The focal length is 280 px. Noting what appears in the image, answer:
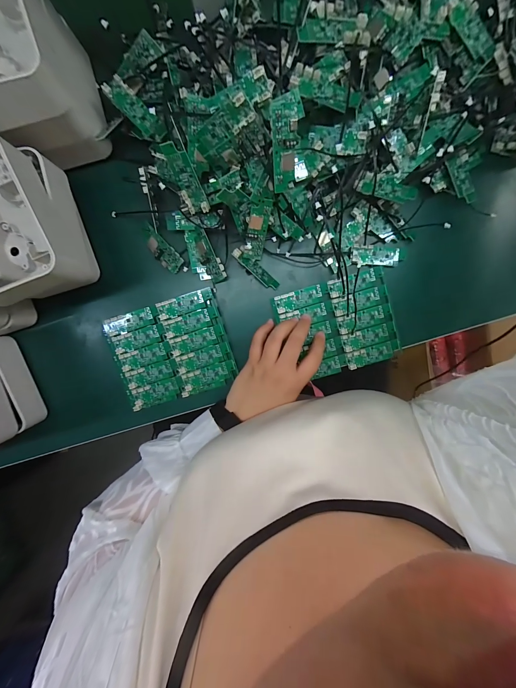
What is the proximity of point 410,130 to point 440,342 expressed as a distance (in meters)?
0.683

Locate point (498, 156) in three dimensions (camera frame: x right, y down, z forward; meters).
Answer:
(0.286, -0.224, 0.332)

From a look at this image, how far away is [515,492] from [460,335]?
2.648ft

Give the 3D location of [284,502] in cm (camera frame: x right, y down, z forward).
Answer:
(2.1, 12.6, 22.2)

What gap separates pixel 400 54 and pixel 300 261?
0.682 feet

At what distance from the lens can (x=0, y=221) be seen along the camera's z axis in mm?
264

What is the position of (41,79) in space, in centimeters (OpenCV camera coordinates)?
(-17.2, -20.9, 22.0)

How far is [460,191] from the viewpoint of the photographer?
1.046ft

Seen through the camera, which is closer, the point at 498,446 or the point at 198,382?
the point at 498,446

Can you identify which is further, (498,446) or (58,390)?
(58,390)

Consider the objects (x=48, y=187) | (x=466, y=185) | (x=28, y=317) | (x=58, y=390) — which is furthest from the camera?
(x=58, y=390)

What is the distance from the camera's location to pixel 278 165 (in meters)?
0.271

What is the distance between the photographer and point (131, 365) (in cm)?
36.6

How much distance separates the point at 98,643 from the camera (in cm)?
18.1

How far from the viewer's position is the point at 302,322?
0.349m

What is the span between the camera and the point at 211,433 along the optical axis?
13.48 inches

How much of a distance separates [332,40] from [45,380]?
0.517 meters

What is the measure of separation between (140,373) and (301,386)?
0.210m

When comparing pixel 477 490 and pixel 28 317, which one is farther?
pixel 28 317

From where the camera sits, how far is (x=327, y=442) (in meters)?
0.258

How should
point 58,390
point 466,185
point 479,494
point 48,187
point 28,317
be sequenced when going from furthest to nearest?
point 58,390 → point 28,317 → point 466,185 → point 48,187 → point 479,494

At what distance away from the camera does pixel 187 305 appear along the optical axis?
1.155 feet

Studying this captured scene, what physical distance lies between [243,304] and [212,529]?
24.7 cm
